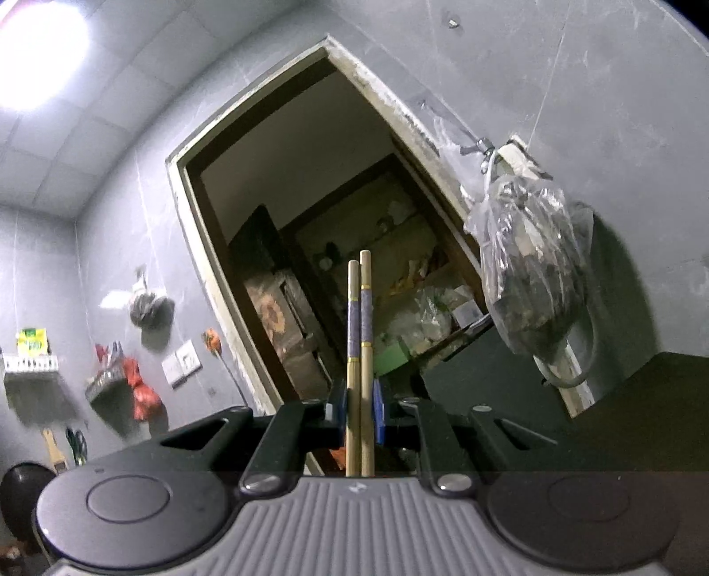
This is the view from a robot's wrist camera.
doorway visible: YES
closer one (the point at <497, 317>, the point at <403, 90>): the point at <497, 317>
dist the plastic bag seen at <527, 270> to the point at <266, 181>: 66 inches
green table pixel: green table not visible
